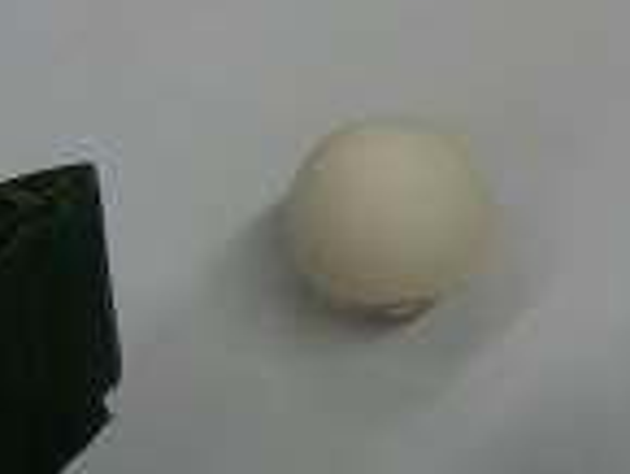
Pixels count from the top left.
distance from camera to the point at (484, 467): 18.4 cm
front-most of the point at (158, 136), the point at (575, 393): The point at (575, 393)
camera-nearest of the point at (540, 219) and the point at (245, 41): The point at (540, 219)
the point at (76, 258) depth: 8.6 cm
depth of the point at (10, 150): 23.5 cm
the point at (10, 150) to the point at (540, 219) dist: 12.4 cm
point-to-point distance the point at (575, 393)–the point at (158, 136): 11.4 cm
